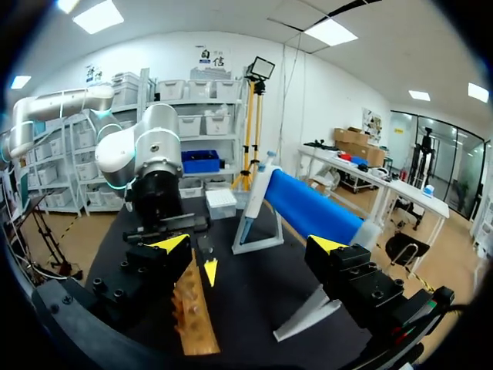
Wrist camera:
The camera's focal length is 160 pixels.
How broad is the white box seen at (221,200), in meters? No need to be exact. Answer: 0.11
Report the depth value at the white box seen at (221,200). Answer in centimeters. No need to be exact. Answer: 61
